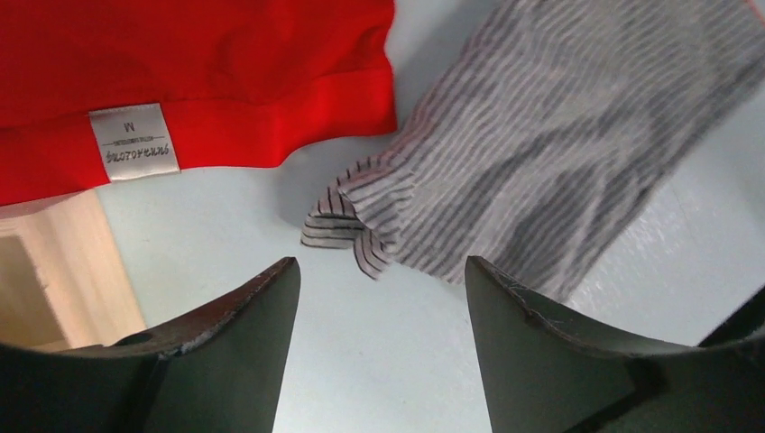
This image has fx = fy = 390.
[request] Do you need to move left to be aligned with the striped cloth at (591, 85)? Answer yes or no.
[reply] no
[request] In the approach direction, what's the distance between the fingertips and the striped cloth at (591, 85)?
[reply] 13.7 cm
